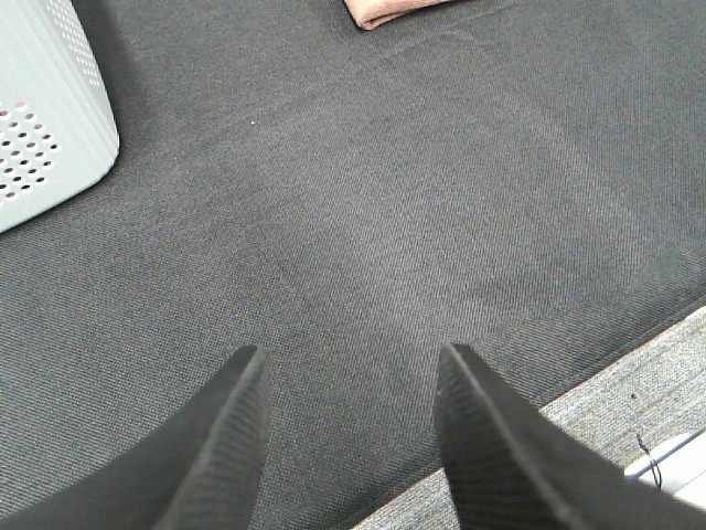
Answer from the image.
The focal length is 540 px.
The scene depth at the spot at x=633, y=19 is 48.1 cm.
Seen from the camera, the spot at x=316, y=459 lies at a depth of 31.4 cm.
From where the picture was taken, the spot at x=301, y=215 is about 39.2 cm away.
Seen from the camera, the spot at x=686, y=272 lies at a depth of 36.5 cm.
In camera coordinates, the spot at x=656, y=324 has a depth of 34.9 cm.
From where the picture was taken, the spot at x=654, y=338 is about 34.3 cm away.
Seen from the camera, the spot at x=389, y=43 lies at a depth of 47.3 cm.
